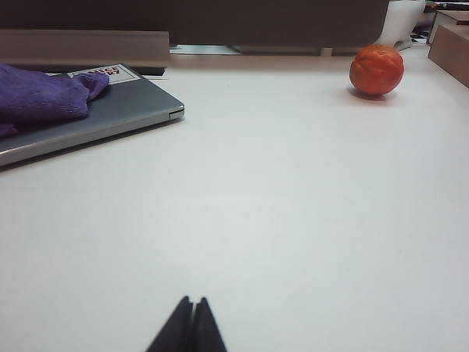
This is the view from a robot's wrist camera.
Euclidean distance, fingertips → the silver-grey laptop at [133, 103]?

I estimate 42.1 cm.

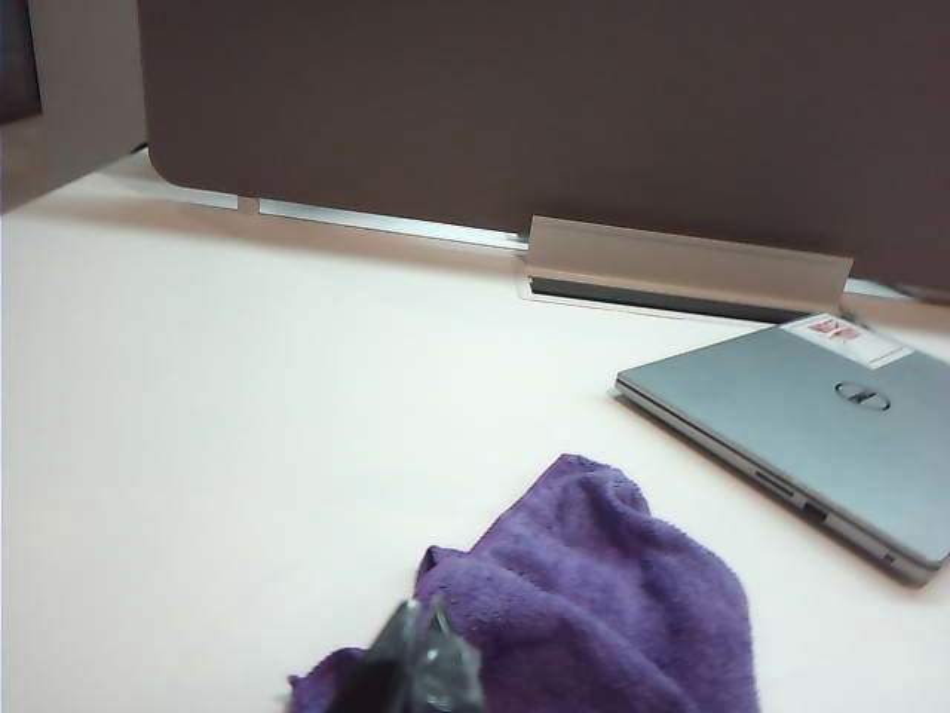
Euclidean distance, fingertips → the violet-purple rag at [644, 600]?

I estimate 24.7 cm.

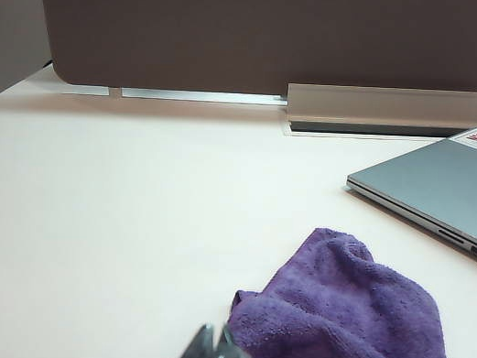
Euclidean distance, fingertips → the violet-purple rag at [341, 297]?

I estimate 24.9 cm.

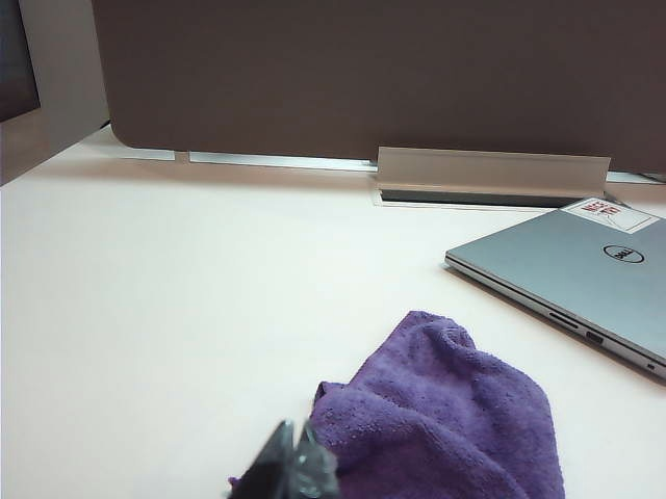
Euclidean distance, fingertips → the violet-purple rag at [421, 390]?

I estimate 24.2 cm.

